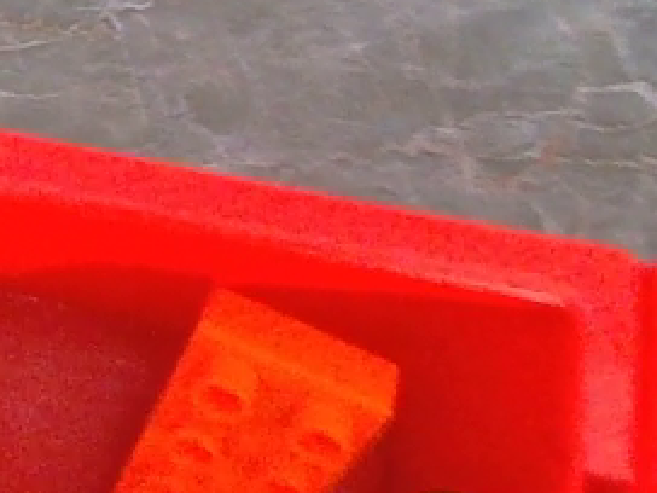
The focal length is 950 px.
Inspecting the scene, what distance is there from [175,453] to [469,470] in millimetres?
48

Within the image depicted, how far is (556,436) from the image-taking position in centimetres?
13.6

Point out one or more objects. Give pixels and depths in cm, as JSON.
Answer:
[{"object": "end container", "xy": [126, 187], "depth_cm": 12.6}]

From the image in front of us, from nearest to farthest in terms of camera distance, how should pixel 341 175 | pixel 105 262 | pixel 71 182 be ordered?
1. pixel 71 182
2. pixel 105 262
3. pixel 341 175

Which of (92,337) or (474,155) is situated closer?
(92,337)

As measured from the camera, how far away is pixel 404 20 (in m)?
0.229

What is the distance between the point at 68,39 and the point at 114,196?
0.098 meters

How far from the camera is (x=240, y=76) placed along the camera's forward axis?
0.217m

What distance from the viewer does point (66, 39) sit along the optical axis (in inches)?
8.21

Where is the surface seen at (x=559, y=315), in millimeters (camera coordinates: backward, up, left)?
(-137, -9, -31)

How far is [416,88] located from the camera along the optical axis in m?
0.226

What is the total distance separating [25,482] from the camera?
183 mm

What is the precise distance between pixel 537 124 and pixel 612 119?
0.018m

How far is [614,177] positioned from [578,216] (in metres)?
0.014

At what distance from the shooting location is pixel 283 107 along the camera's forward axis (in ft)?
0.713

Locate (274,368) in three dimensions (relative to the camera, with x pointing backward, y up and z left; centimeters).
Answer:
(-14.3, -1.8, 0.8)

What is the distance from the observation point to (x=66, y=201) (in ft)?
0.403

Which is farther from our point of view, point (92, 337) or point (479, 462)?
point (92, 337)
